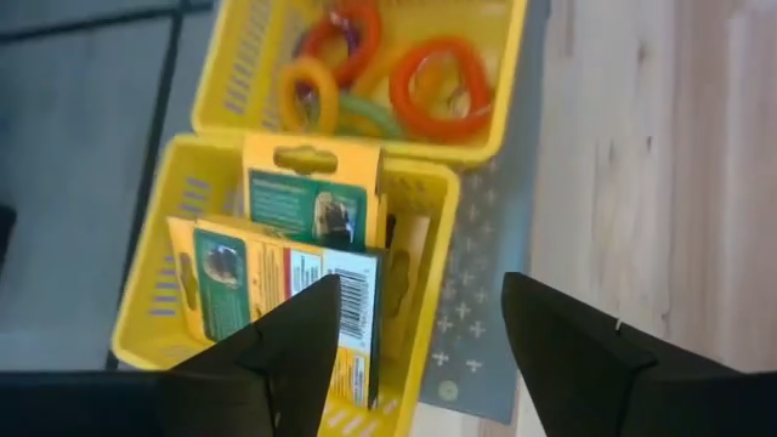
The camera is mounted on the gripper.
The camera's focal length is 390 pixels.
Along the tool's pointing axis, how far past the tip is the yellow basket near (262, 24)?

About 14.6 centimetres along the axis.

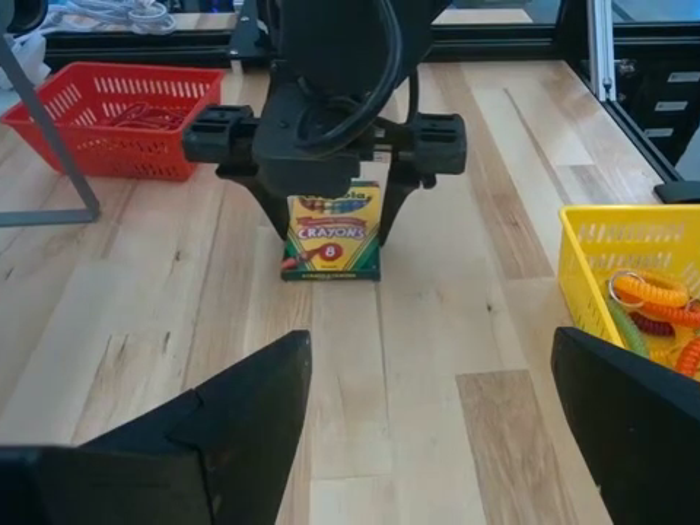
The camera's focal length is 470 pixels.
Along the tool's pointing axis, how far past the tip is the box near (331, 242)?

About 24.3 centimetres along the axis.

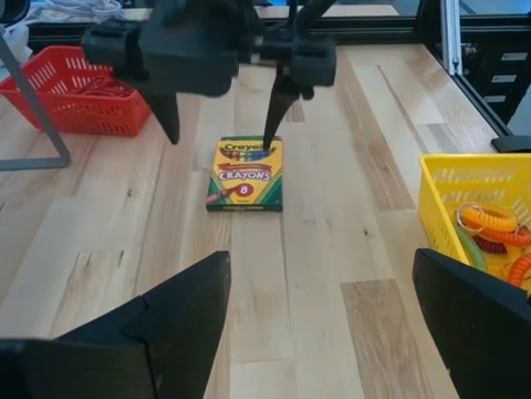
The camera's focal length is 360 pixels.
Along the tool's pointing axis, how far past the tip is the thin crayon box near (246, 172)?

About 25.7 centimetres along the axis.

